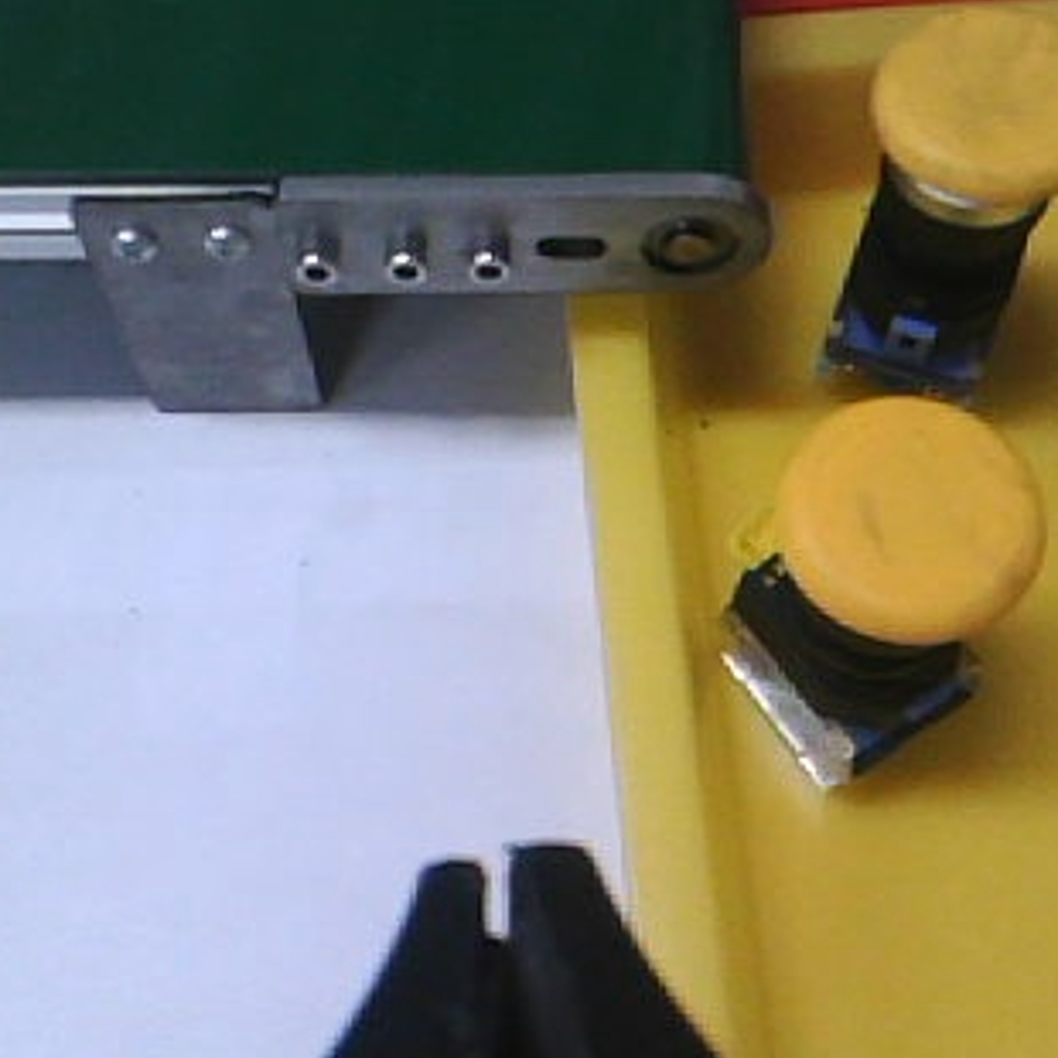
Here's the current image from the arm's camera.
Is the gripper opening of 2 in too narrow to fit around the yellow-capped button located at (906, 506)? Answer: no
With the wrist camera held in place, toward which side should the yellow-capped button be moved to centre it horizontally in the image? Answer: left
